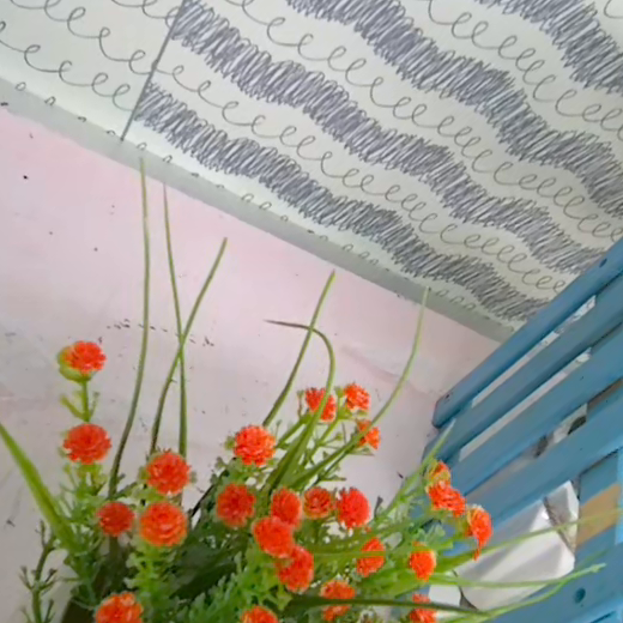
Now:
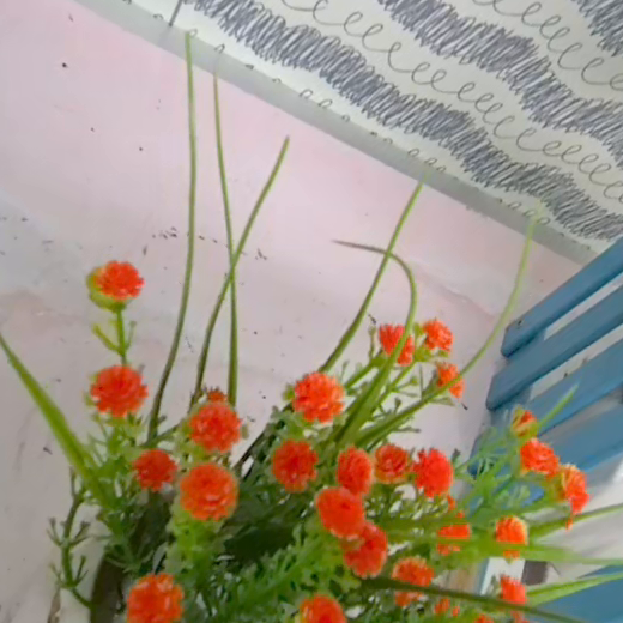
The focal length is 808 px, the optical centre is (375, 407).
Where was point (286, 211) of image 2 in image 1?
[226, 299]
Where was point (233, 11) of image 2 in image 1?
[179, 127]
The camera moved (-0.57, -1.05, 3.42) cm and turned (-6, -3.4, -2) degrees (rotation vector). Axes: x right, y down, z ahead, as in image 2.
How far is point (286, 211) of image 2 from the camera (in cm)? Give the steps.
In image 1: (226, 299)
Lens distortion: small, but non-square pixels can throw off triangulation
Estimated depth ≈ 40.3 cm
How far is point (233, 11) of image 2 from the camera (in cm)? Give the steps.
In image 1: (179, 127)
Lens distortion: small, but non-square pixels can throw off triangulation
Estimated depth ≈ 42.7 cm
